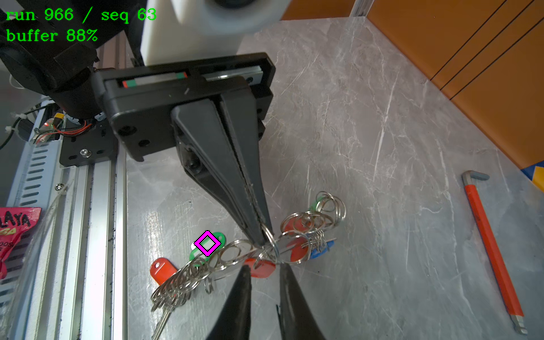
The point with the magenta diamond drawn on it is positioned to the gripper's left.
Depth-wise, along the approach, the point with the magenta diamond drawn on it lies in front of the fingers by 11.9 centimetres.
